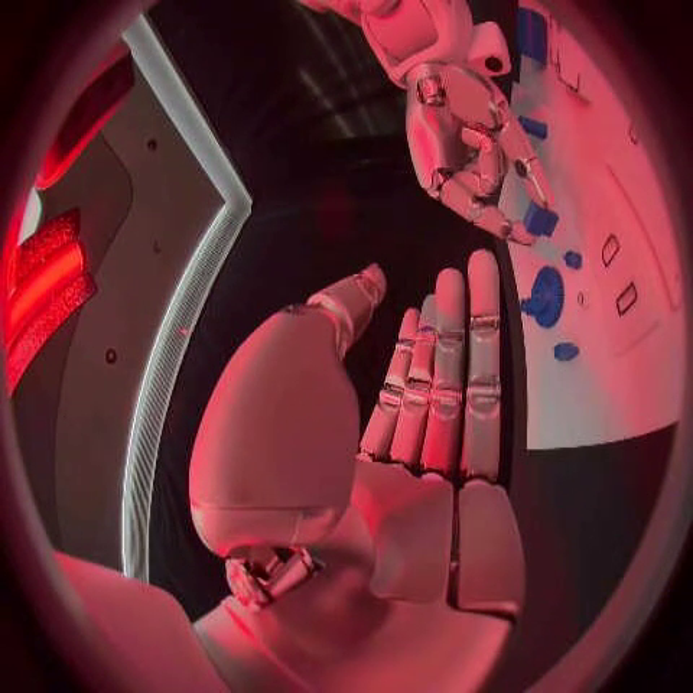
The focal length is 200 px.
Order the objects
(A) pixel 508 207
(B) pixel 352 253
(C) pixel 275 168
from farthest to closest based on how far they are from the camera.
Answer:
(C) pixel 275 168 > (B) pixel 352 253 > (A) pixel 508 207

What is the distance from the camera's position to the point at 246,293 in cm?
103.7

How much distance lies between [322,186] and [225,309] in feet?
3.042

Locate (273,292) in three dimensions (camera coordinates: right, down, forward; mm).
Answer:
(-402, -224, 964)

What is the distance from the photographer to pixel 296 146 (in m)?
1.207

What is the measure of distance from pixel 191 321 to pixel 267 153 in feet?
4.124

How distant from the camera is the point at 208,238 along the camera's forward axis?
4.016ft

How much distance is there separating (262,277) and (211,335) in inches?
16.80

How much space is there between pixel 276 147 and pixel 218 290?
1060 mm

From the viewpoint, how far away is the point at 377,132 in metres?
1.035

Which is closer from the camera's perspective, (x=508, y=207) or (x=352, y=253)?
(x=508, y=207)

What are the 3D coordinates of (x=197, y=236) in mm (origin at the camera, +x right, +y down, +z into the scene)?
(-1228, -704, 1187)

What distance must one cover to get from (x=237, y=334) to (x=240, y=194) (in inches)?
50.38

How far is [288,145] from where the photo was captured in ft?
3.971

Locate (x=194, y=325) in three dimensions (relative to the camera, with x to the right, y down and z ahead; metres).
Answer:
(-1.063, -0.110, 1.078)

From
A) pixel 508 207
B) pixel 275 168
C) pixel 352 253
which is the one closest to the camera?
pixel 508 207

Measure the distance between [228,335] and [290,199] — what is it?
2.982 feet

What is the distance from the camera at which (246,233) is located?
4.281 ft

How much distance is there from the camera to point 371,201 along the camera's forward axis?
99.5cm

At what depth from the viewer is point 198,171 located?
1207 millimetres

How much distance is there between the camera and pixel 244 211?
4.785ft

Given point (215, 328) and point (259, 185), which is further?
point (259, 185)

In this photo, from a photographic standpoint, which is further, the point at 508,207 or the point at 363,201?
the point at 363,201
